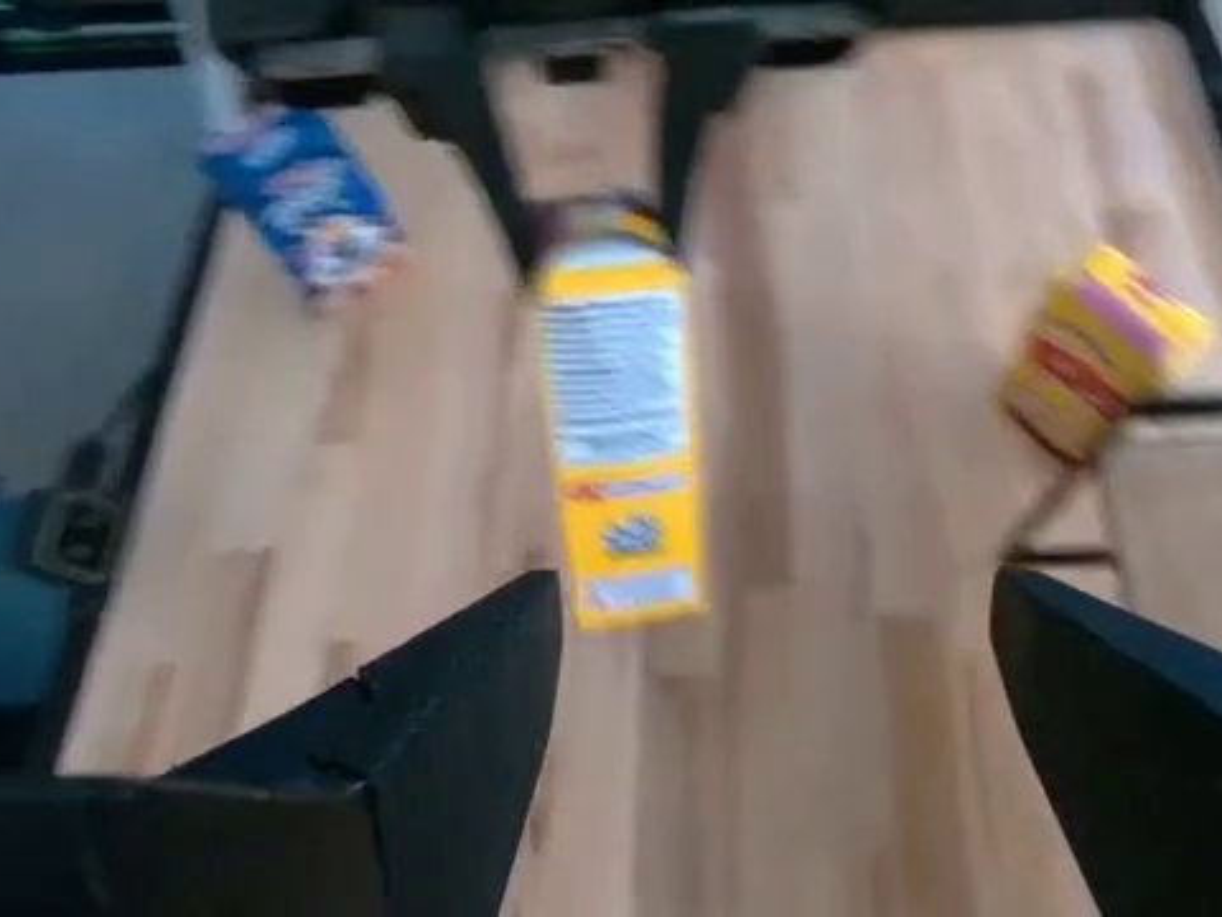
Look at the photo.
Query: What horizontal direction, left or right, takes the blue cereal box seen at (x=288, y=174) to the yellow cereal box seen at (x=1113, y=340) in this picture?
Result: right
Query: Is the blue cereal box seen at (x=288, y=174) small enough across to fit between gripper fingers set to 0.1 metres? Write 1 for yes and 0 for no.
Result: 1
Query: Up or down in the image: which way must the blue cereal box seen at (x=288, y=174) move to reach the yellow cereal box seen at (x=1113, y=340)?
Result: down
